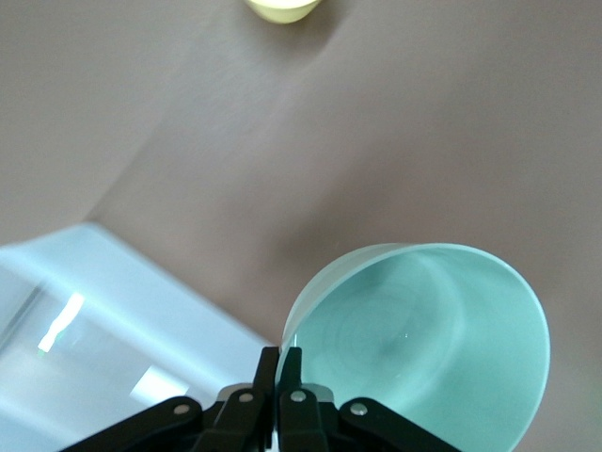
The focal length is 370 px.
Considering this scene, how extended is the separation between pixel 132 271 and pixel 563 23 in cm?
40.5

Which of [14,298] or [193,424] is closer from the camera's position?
[193,424]

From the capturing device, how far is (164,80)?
0.287m

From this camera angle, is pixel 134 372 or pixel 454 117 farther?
pixel 134 372

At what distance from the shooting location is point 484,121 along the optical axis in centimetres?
31.2

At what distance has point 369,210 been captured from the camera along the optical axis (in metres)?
0.328

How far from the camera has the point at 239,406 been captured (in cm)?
11.3

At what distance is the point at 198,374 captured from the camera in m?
0.252

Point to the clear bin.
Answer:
(93, 310)

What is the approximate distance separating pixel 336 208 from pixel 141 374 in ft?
0.834

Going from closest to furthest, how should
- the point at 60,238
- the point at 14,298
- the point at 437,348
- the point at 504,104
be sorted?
the point at 437,348 < the point at 60,238 < the point at 504,104 < the point at 14,298

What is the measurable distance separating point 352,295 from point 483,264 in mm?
63

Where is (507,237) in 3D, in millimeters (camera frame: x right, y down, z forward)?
(194, 7, 345)

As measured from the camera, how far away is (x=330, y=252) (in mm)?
338

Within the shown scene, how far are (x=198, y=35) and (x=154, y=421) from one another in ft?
0.897

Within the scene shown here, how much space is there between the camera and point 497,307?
0.555 feet

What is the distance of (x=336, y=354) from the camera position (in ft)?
0.622

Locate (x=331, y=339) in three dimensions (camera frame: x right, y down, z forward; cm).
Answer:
(1.4, 5.6, 18.7)

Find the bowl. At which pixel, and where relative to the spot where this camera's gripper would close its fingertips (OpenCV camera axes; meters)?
(434, 339), offset (0.079, -0.004, 0.028)
